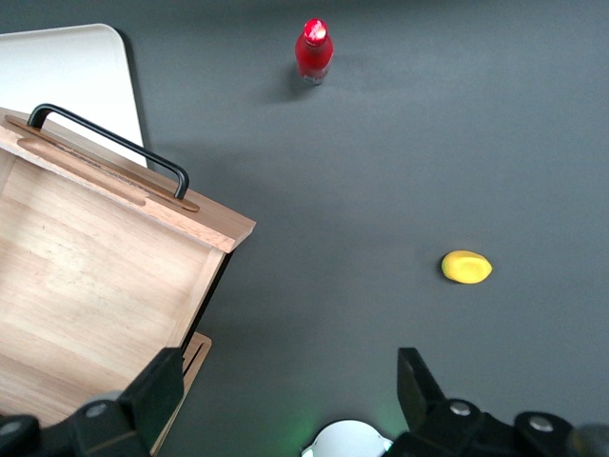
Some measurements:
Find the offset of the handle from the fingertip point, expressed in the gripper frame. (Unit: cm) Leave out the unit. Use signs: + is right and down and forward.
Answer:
(-25.5, -14.3, +22.3)
